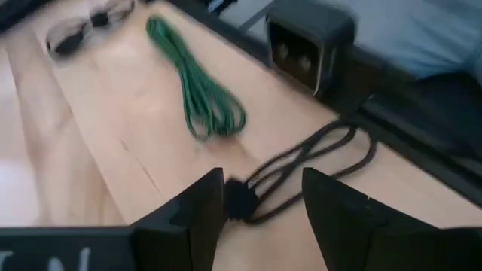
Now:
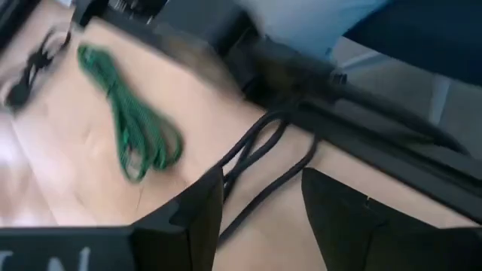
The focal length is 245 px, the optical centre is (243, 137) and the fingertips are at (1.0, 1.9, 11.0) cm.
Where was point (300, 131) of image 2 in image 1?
[361, 132]
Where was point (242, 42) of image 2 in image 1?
[338, 44]
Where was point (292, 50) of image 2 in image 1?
[380, 59]
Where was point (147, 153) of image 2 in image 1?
[215, 119]
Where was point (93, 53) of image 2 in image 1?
[164, 26]
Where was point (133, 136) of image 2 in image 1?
[200, 103]
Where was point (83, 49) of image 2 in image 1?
[152, 21]
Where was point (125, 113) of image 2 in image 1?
[193, 82]
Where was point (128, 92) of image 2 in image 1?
[196, 66]
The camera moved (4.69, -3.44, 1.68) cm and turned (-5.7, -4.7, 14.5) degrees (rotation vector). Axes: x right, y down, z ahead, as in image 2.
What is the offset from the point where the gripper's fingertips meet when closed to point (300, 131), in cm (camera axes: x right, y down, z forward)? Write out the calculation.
Match in image 1: (361, 132)
Lens distortion: small
With the camera's turn undone = (361, 132) rotated by (5.7, 4.7, -14.5) degrees = (380, 73)
Shift in x = 380 − 300 = 80 px
Pixels from centre = 380 − 243 = 137 px
Depth = (focal length × move right − pixels from centre × move ahead) ÷ shift = (245 × 4.69 − 137 × 1.68) ÷ 80 = (1149.05 − 230.16) ÷ 80 = 918.89 ÷ 80 = 11.5 cm
Right of the camera = (x − centre x) × depth ÷ focal length = (300 − 243) × 11.5 ÷ 245 = 2.7 cm
Down from the camera = (y − centre y) × depth ÷ focal length = (131 − 137) × 11.5 ÷ 245 = -0.3 cm
Offset = (right, down, depth) − fingertips = (2.7, -0.3, 11.5) − (1.0, 1.9, 11.0) = (1.7, -2.2, 0.5) cm
Between the fingers? no
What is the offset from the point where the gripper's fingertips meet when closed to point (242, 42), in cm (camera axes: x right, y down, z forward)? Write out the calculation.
Match in image 1: (338, 44)
Lens distortion: small
With the camera's turn undone = (338, 44) rotated by (5.7, 4.7, -14.5) degrees = (335, -14)
Shift in x = 335 − 242 = 93 px
Pixels from centre = 335 − 243 = 92 px
Depth = (focal length × move right − pixels from centre × move ahead) ÷ shift = (245 × 4.69 − 92 × 1.68) ÷ 93 = (1149.05 − 154.56) ÷ 93 = 994.49 ÷ 93 = 10.7 cm
Right of the camera = (x − centre x) × depth ÷ focal length = (242 − 243) × 10.7 ÷ 245 = 0.0 cm
Down from the camera = (y − centre y) × depth ÷ focal length = (42 − 137) × 10.7 ÷ 245 = -4.1 cm
Offset = (right, down, depth) − fingertips = (0.0, -4.1, 10.7) − (1.0, 1.9, 11.0) = (-1.0, -6.0, -0.3) cm
Between the fingers? no
